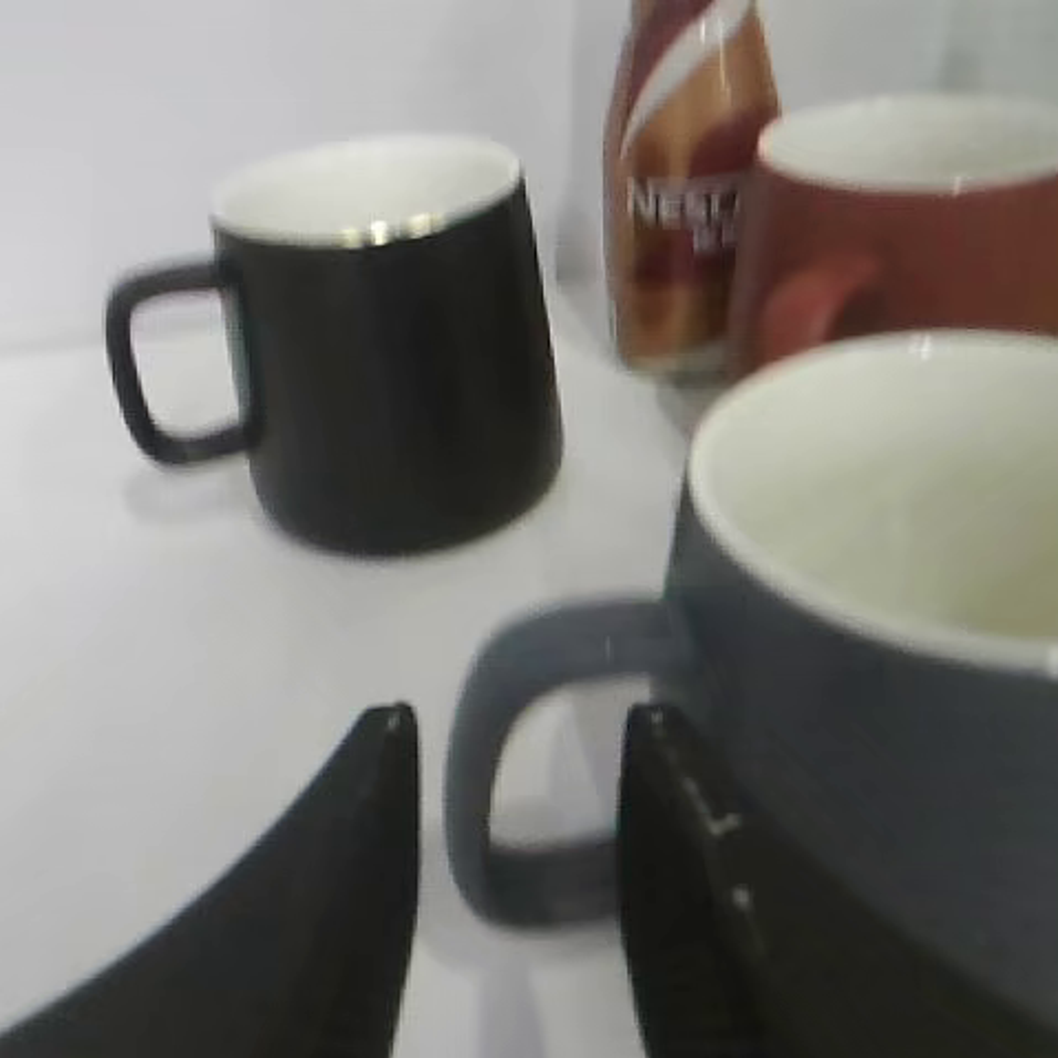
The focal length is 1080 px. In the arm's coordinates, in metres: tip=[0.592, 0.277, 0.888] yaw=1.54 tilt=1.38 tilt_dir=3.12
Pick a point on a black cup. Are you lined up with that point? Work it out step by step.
Black cup: pixel (933, 732)
Where the gripper would land if it went straight down: below the image
Gap right in the image ≈ 0.047 m
Gap up in the image ≈ 0.004 m
Image right, in the arm's axes = (cos(yaw), sin(yaw)) = (cos(1.54), sin(1.54)) = (0.031, 1.000)
Image up, in the arm's axes = (-sin(yaw), cos(yaw)) = (-1.000, 0.031)
Move = gap right × image right + gap up × image up = 0.047 × (0.031, 1.000) + 0.004 × (-1.000, 0.031) = (-0.003, 0.047) m
Goal = tip + move = (0.592, 0.277) + (-0.003, 0.047) = (0.589, 0.324) m
Distance to move = √((-0.003)² + 0.047²) = 0.047 m
Lined up (within 0.02 m)? 0.047 ≥ 0.02, so no
